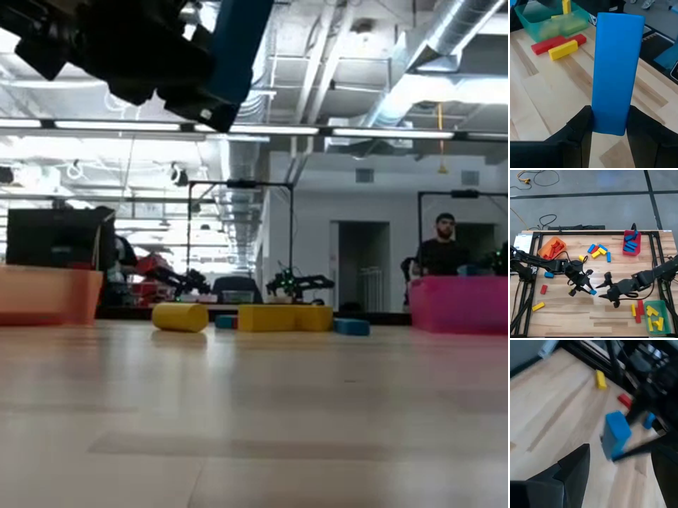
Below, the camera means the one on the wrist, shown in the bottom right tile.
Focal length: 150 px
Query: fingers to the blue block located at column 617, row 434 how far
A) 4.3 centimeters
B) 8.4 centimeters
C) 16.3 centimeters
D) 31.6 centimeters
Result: A
